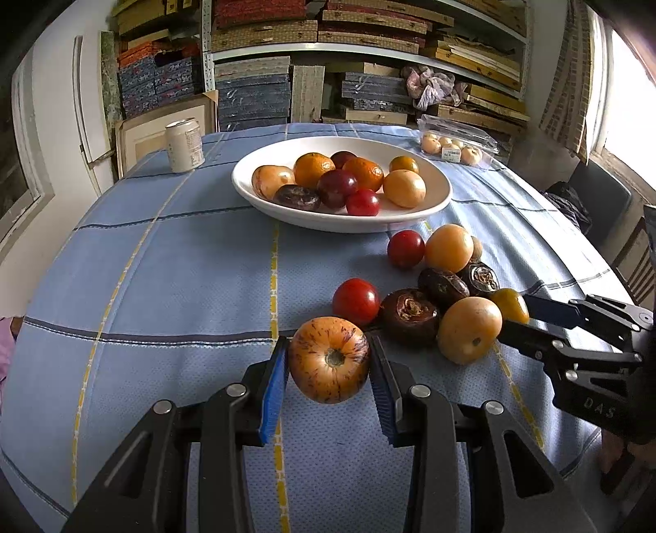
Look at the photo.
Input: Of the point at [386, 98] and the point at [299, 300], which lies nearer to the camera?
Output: the point at [299, 300]
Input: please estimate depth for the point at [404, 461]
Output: 10.5 centimetres
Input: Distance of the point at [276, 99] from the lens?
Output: 104.8 centimetres
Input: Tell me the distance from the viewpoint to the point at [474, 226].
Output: 26.3 centimetres
